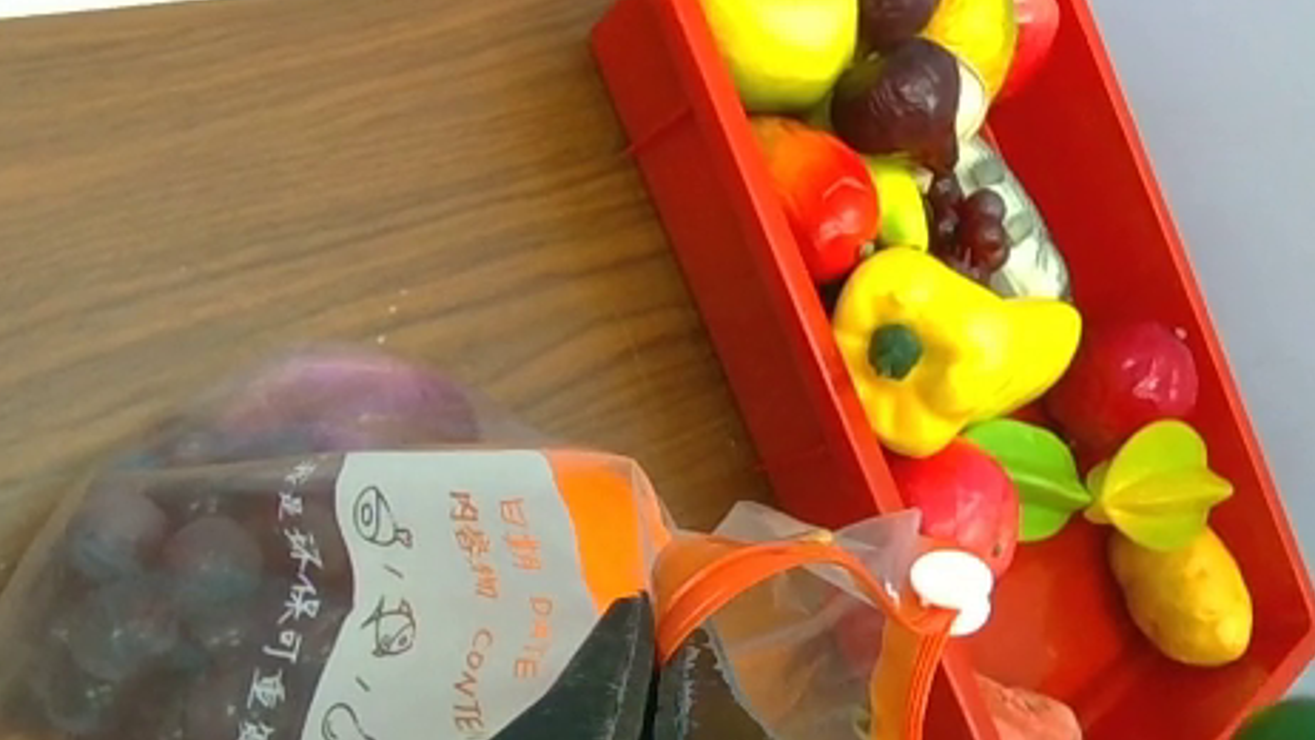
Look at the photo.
**Would a ruler show the red apple at pixel (x=1134, y=374) as wider than 10 centimeters? Return a boolean.**
False

**Depth of the rigid red tray from the viewer?**
55.9 centimeters, roughly.

